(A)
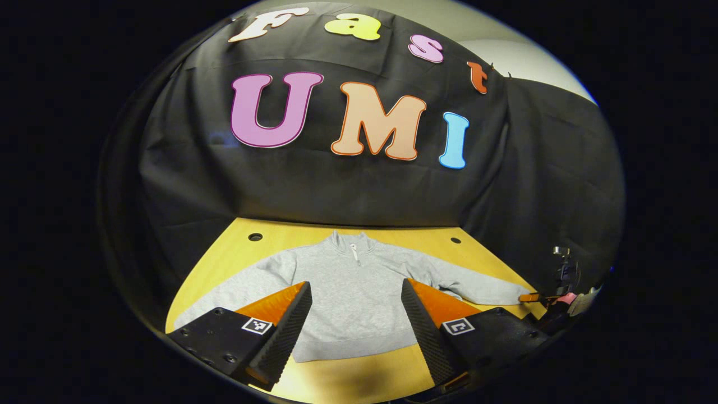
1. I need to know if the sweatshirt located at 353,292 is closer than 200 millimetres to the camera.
No
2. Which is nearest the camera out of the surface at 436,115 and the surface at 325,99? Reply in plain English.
The nearer one is the surface at 325,99.
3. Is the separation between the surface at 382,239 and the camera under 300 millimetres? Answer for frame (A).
No
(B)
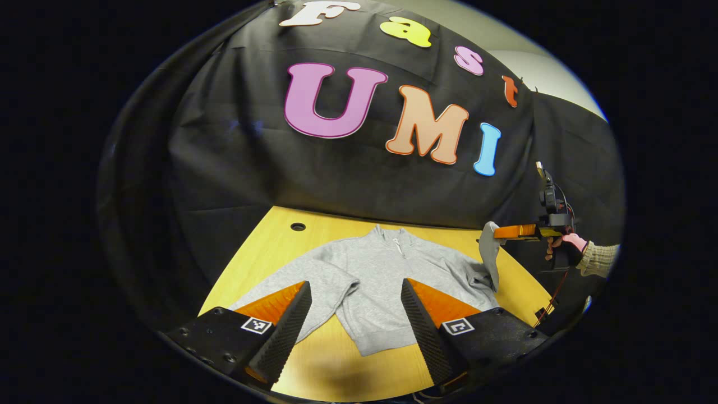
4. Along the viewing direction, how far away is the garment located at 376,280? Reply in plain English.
415 millimetres or so.
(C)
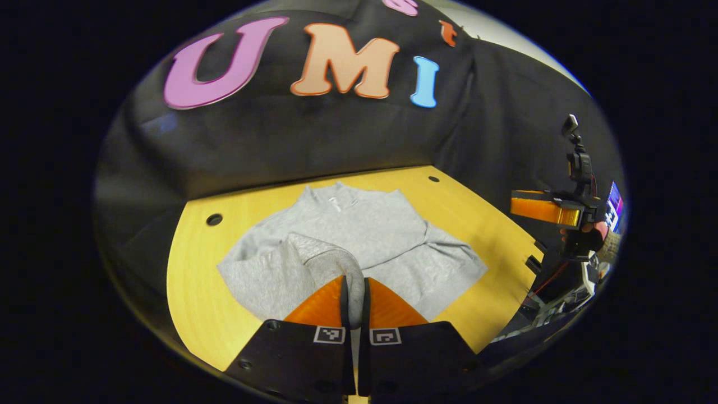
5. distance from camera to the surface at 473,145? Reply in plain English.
Around 770 millimetres.
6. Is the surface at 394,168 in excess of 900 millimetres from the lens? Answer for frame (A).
No
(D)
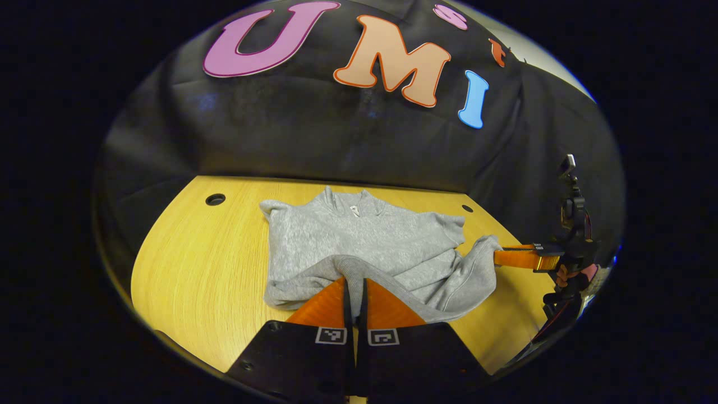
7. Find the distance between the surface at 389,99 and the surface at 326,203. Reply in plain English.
My estimate is 352 millimetres.
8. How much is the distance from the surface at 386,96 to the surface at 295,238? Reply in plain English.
It's about 437 millimetres.
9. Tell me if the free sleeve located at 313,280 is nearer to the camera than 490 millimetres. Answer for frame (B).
Yes
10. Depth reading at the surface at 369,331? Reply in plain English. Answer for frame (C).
I'd say 66 millimetres.
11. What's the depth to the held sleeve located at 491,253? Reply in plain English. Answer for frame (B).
The depth is 369 millimetres.
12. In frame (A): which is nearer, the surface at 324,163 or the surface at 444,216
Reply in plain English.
The surface at 324,163 is in front.
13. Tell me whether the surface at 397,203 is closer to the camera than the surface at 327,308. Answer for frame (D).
No
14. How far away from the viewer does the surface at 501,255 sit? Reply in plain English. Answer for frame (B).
The depth is 593 millimetres.
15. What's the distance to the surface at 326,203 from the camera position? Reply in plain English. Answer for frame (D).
The camera is 395 millimetres from the surface at 326,203.
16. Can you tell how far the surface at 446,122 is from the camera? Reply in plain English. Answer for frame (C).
Around 665 millimetres.
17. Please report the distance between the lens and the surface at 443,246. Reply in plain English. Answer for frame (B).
608 millimetres from the camera.
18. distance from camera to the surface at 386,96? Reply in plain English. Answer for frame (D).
386 millimetres.
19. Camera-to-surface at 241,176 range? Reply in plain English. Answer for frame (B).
Somewhere near 527 millimetres.
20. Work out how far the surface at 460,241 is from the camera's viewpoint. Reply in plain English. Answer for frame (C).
About 377 millimetres.
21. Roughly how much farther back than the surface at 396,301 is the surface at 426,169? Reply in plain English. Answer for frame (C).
Around 706 millimetres deeper.
